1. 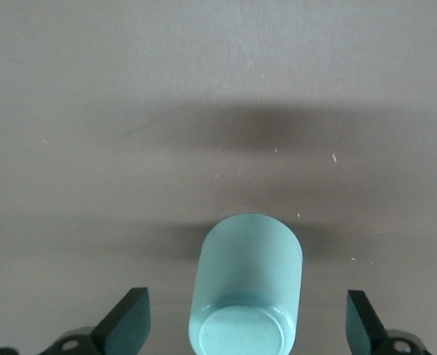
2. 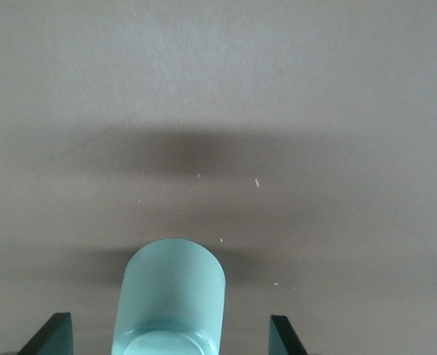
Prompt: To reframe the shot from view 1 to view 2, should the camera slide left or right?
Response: Right

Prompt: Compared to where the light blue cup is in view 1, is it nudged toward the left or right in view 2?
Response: Left

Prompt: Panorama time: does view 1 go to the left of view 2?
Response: Yes

